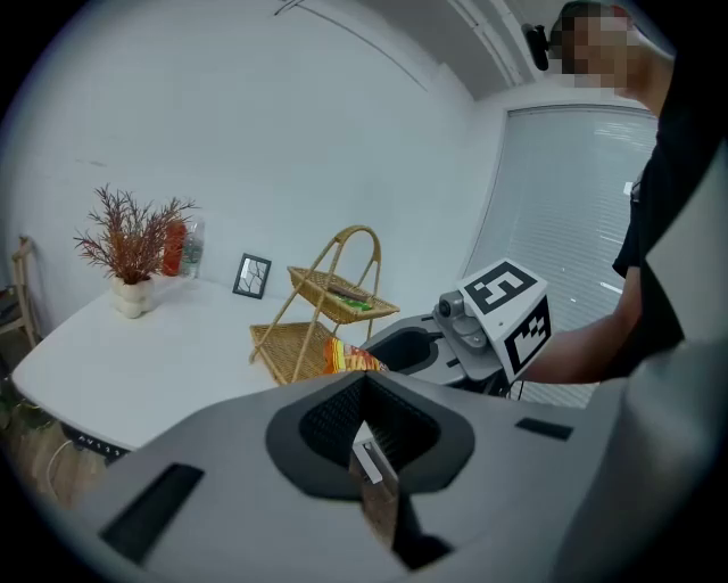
What's the z-distance of the surface at (474, 265) from the camera? Report lengths in centimeters. Roughly is fine. Tell me briefly. The surface at (474, 265) sits 75 cm from the camera.
Could you estimate how far the surface at (439, 330) is from the camera? Report lengths in centimeters. Roughly is fine. Tell me briefly. The surface at (439, 330) lies at roughly 17 cm from the camera.
Is distance camera to the surface at (410, 274) smaller than 40 cm? (Y/N) N
the depth at the surface at (458, 429)? Report lengths in centimeters. Roughly is fine. Tell me briefly. Along the camera's viewing axis, the surface at (458, 429) is 4 cm out.
How far from the camera would you say the surface at (352, 413) is? Report lengths in centimeters. Roughly is fine. Tell me briefly. The camera sees the surface at (352, 413) at a depth of 9 cm.
what is distance of the surface at (448, 207) to the camera
Report lengths in centimeters. Roughly is fine. Tell me briefly. The distance from the camera to the surface at (448, 207) is 77 cm.
What is the distance between the camera and the surface at (364, 156)? Report lengths in centimeters. Roughly is fine. Tell me briefly. In this image, the depth of the surface at (364, 156) is roughly 62 cm.
Estimate the distance that separates the surface at (364, 156) and the surface at (474, 265). Report lengths in centimeters. Roughly is fine. Tell me briefly. The surface at (474, 265) lies at a distance from the surface at (364, 156) of about 71 cm.
